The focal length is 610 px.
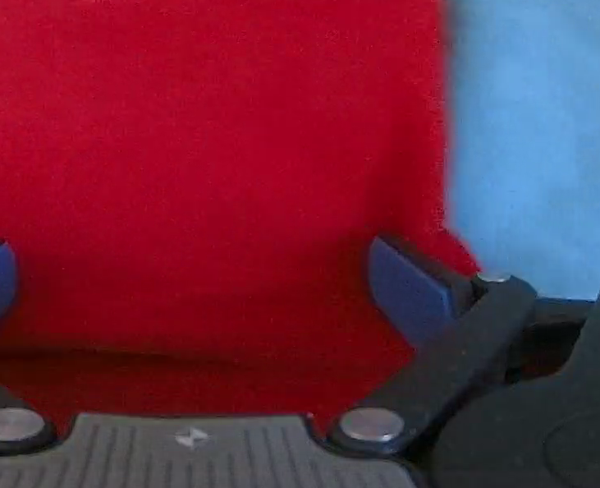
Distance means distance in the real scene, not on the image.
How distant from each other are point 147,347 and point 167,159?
0.048 metres

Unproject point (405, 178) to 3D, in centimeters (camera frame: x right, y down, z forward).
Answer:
(2.4, -1.4, 14.2)

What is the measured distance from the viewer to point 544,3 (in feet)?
0.602

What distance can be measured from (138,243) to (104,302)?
1.7 cm

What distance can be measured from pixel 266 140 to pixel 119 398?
71 mm

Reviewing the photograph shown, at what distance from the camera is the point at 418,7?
0.560 feet

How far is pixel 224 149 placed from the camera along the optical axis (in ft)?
0.487

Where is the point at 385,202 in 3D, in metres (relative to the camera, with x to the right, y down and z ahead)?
(0.019, -0.009, 0.138)

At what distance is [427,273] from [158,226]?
6.4cm

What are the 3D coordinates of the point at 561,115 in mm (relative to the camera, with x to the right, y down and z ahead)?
(71, -31, 154)

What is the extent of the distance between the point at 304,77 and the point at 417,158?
39 millimetres

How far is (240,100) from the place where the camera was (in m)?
0.156

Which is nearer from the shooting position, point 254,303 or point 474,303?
point 474,303

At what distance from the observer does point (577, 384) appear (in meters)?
0.069

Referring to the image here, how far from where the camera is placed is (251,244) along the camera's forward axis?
13.6cm

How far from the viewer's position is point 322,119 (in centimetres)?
15.3

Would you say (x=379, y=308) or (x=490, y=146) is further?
(x=490, y=146)

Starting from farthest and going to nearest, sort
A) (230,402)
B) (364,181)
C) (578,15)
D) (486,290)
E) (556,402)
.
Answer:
(578,15) > (364,181) > (230,402) > (486,290) > (556,402)

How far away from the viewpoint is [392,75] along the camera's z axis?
0.158m

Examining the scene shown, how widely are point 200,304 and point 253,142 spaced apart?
4.4cm

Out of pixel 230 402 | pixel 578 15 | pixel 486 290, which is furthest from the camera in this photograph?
pixel 578 15

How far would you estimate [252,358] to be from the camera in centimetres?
12.5

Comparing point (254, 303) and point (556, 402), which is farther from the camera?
point (254, 303)
